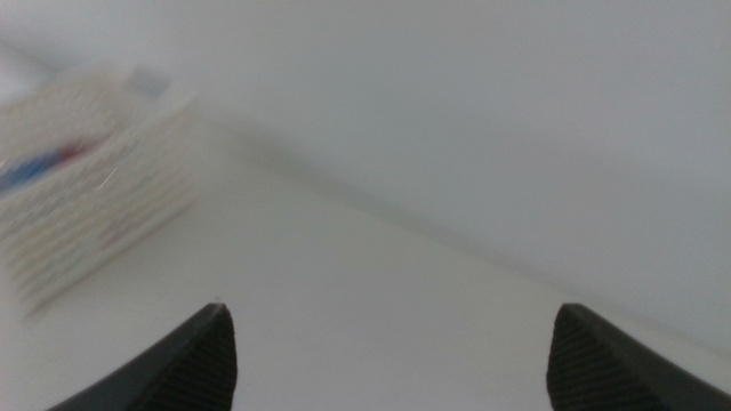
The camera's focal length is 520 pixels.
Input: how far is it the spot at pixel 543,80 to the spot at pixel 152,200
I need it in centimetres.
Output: Roughly 47.7 cm.
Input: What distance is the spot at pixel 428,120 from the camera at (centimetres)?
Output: Roughly 57.0 cm.
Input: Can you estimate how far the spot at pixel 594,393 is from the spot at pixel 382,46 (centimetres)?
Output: Roughly 49.8 cm.
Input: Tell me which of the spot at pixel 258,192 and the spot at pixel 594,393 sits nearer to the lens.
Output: The spot at pixel 594,393.
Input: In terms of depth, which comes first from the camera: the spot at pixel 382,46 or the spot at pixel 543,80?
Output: The spot at pixel 543,80.
